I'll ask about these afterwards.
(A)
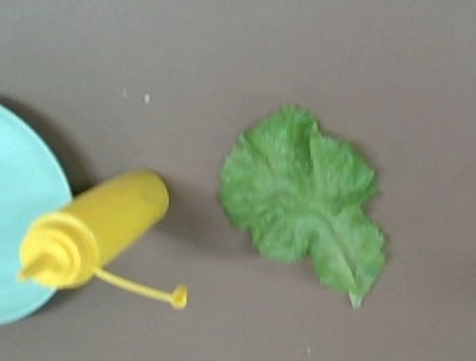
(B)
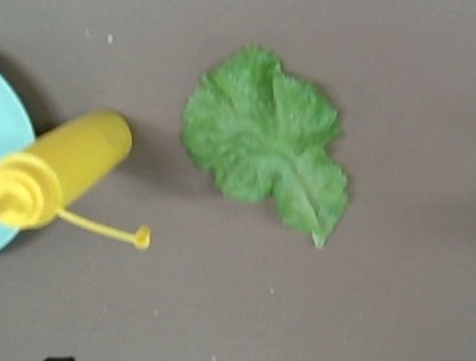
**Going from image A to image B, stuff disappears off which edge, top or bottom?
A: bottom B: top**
B

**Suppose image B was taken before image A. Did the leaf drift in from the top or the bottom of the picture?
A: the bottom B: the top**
B

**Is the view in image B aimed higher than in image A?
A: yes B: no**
B

